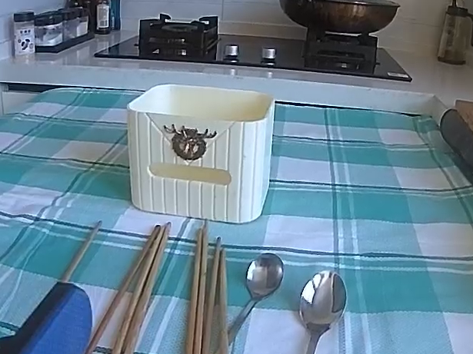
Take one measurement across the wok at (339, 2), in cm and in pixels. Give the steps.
Physical size: about 29.1 cm
Opposite edges: (279, 0), (397, 4)
Apparent size = sqrt((397 - 279)^2 + (4 - 0)^2) = 118 px
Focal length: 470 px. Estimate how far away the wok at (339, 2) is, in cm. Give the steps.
Depth = focal length * physical size / apparent size = 470 * 29.1 / 118 = 115.9 cm
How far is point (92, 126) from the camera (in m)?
0.78
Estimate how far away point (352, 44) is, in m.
1.15
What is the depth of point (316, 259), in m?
0.48
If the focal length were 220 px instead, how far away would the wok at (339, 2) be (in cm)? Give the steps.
Depth = focal length * physical size / apparent size = 220 * 29.1 / 118 = 54.3 cm
